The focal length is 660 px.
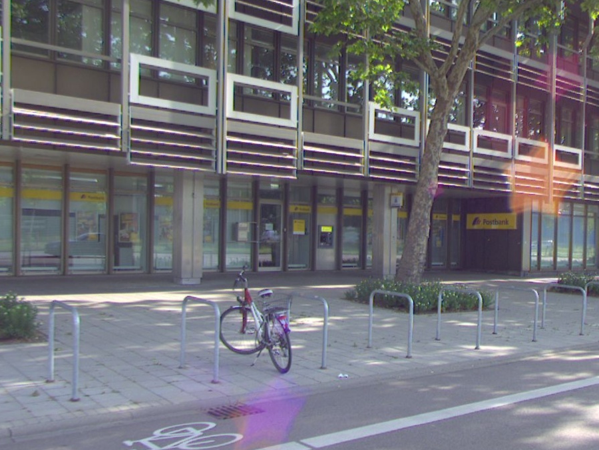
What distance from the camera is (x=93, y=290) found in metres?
16.1

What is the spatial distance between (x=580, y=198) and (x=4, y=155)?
2325 cm

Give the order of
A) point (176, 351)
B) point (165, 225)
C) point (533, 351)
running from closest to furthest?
point (176, 351) → point (533, 351) → point (165, 225)

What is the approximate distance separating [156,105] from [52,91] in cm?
249

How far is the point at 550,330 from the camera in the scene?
11.8m

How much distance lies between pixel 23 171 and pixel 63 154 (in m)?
2.49

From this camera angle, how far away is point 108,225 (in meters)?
19.8

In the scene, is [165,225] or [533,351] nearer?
[533,351]

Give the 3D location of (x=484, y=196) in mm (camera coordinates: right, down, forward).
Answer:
(8039, -1191, 28260)

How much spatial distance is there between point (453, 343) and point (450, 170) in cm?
1463

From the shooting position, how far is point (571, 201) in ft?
97.4

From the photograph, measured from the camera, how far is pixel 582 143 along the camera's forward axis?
27.4 meters

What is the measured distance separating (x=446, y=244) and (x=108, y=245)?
586 inches

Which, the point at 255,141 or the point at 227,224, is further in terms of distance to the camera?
the point at 227,224

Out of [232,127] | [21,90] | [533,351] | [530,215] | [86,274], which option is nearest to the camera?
[533,351]

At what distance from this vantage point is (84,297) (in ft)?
47.2

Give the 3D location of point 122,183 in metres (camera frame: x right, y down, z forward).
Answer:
(-5.29, -1.17, 20.44)

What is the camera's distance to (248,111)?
1774 cm

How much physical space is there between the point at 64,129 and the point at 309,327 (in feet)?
24.3

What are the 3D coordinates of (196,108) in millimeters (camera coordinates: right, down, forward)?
(-2541, -2786, 16853)

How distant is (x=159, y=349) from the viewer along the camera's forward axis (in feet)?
29.3

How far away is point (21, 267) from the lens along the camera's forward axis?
22.1 meters

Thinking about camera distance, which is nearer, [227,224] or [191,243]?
[191,243]
